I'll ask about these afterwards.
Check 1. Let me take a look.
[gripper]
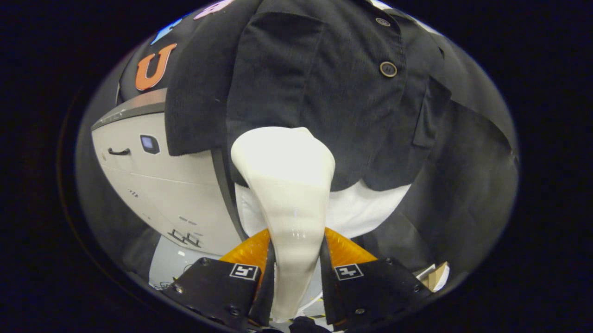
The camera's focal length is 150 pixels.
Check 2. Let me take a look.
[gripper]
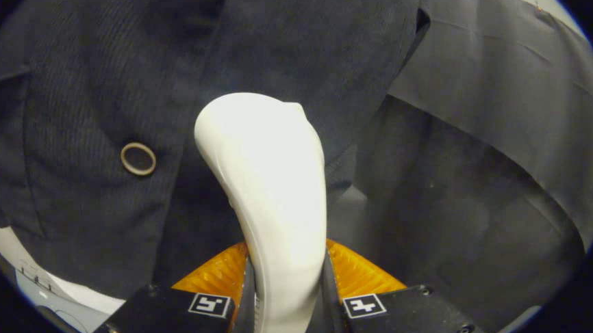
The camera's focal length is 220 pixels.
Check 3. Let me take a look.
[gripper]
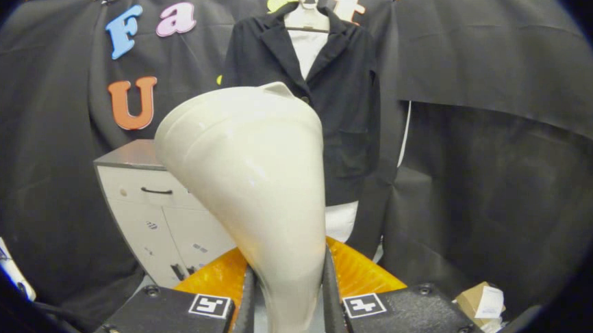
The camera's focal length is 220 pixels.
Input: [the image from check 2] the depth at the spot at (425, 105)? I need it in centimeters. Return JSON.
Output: {"estimate_cm": 50.5}
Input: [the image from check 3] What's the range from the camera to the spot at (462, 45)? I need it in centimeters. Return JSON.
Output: {"estimate_cm": 39.8}
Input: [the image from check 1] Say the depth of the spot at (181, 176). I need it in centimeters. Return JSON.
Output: {"estimate_cm": 23.0}
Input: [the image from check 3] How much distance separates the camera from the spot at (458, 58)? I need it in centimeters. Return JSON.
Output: {"estimate_cm": 43.3}
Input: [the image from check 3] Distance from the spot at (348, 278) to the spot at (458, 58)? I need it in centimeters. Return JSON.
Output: {"estimate_cm": 70.5}
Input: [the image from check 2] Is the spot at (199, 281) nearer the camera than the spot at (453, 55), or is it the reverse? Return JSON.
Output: {"estimate": "spot at (199, 281)"}
